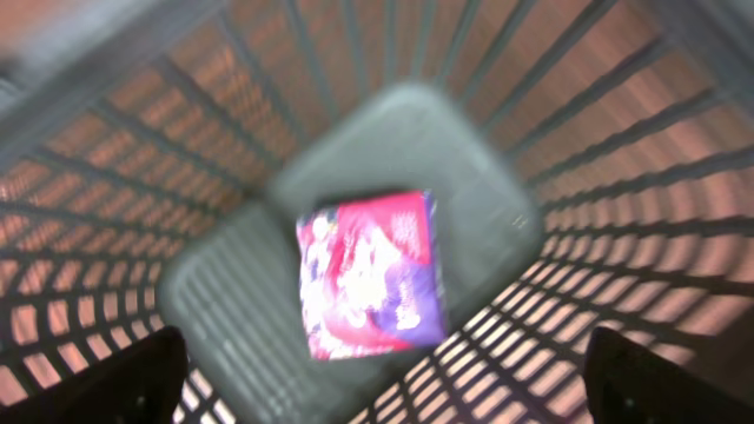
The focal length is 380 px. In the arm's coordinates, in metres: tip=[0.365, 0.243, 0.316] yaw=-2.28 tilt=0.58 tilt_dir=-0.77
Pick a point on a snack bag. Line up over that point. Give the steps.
Snack bag: pixel (370, 266)
Spot straight below the gripper: (365, 283)
Offset right in the picture ≈ 0.004 m
Offset up in the picture ≈ 0.015 m
Picture right, in the arm's axes = (cos(yaw), sin(yaw)) = (cos(-2.28), sin(-2.28)) = (-0.651, -0.759)
Picture up, in the arm's axes = (-sin(yaw), cos(yaw)) = (0.759, -0.651)
Move = offset right × picture right + offset up × picture up = 0.004 × (-0.651, -0.759) + 0.015 × (0.759, -0.651) = (0.009, -0.013) m
Target = tip + move = (0.365, 0.243) + (0.009, -0.013) = (0.374, 0.230) m
Distance to move = √(0.009² + (-0.013)²) = 0.016 m
Already lined up (within 0.02 m)? 0.016 < 0.02, so yes
